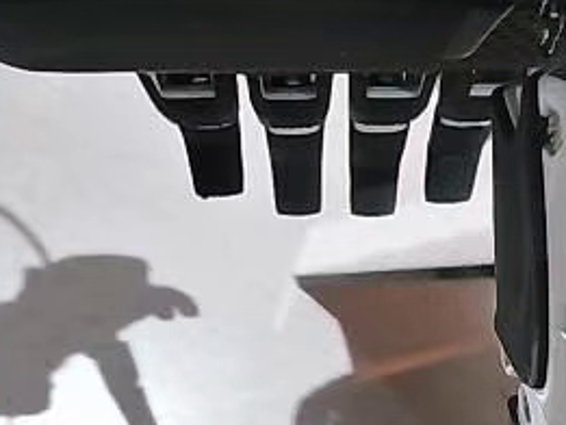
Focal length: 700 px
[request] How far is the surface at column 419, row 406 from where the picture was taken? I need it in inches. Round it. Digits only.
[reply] 26
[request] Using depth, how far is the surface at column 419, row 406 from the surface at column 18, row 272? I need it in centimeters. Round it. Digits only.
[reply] 37
